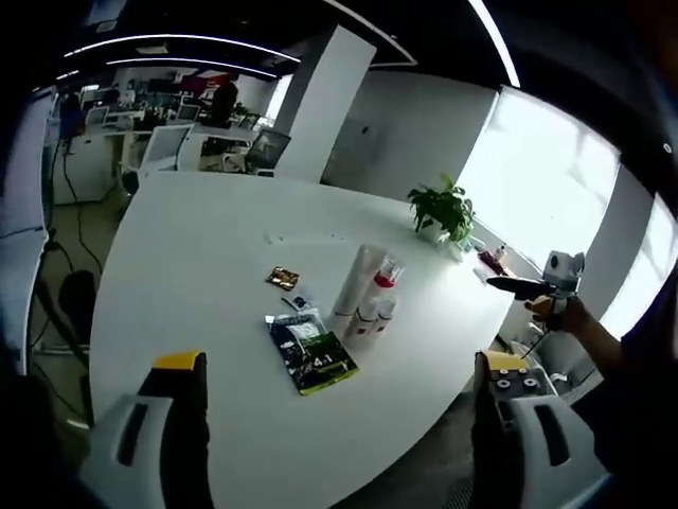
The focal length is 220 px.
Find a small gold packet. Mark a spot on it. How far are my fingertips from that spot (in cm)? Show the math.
Where the fingertips would meet: at (338, 341), depth ~ 12.4 cm
Small gold packet: at (283, 278), depth ~ 49.0 cm
Ahead = object depth - fingertip depth = 49.0 - 12.4 = 36.6 cm
Right of the fingertips ~ -13.1 cm
Down from the fingertips ~ 0.2 cm
Distance = sqrt(ahead**2 + right**2 + down**2) = sqrt(36.6**2 + (-13.1)**2 + 0.2**2) = 38.9 cm
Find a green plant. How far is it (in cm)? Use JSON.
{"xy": [443, 206], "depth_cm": 102.3}
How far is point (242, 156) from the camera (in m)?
2.025
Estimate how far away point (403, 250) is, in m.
0.900
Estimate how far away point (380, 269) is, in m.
0.393
